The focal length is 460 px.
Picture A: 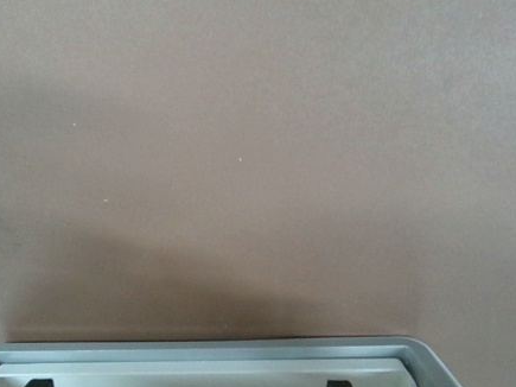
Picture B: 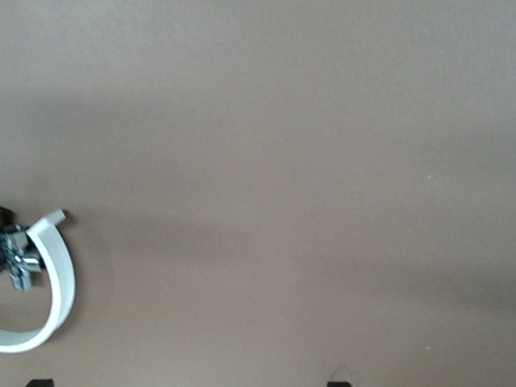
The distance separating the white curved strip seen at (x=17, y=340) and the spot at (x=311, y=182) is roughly 31.8 cm.
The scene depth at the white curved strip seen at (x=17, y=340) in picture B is 41.6 cm.
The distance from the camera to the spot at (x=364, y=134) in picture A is 26.0 cm.
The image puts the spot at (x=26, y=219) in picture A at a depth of 26.2 cm.
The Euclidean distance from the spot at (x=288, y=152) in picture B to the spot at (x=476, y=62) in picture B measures 13.1 cm.
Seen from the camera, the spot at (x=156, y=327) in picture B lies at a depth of 40.2 cm.
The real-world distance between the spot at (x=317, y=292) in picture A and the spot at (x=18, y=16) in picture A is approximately 22.7 cm.
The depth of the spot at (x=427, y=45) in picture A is 25.0 cm.
